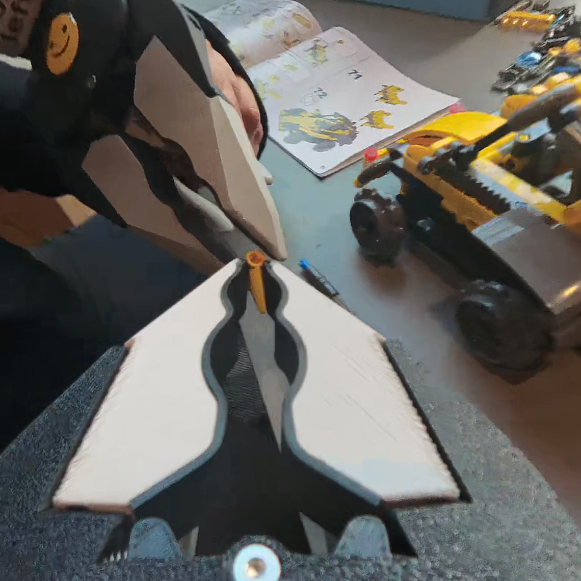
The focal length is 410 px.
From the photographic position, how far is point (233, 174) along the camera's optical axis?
14.9 cm

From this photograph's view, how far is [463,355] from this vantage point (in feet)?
0.65

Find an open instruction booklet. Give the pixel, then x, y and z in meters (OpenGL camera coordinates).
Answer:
[332,93], at (0.033, 0.164, -0.353)

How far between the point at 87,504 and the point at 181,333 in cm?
4.4

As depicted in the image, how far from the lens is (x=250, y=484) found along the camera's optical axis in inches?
6.96

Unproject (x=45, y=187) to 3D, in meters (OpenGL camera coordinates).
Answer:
(-0.225, 0.094, -0.362)

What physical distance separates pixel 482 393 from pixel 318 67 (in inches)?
12.12

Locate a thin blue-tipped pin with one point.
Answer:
(316,275)

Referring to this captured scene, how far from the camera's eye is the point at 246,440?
0.617 feet

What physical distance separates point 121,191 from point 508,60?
33.7cm

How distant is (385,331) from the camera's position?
21.1 centimetres

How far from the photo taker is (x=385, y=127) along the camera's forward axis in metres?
0.32

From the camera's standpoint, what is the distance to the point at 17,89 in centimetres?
31.9

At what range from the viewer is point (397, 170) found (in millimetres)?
232

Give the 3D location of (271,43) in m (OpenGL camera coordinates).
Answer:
(-0.020, 0.241, -0.411)

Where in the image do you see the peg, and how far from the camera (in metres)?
(255,283), 0.139 metres
